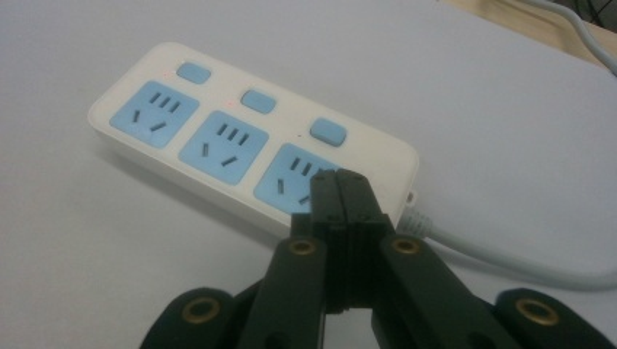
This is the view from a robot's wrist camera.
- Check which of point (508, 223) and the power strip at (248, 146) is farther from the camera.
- point (508, 223)
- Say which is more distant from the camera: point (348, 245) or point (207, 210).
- point (207, 210)
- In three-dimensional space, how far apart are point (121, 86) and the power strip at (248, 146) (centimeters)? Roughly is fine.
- roughly 8cm
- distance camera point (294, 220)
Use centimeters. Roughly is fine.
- roughly 9cm
